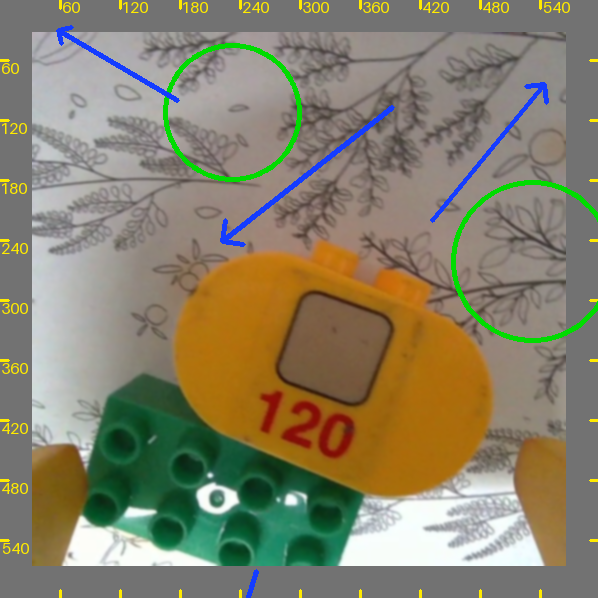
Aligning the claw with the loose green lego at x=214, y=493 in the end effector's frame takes 2 cm left and 1 cm down.
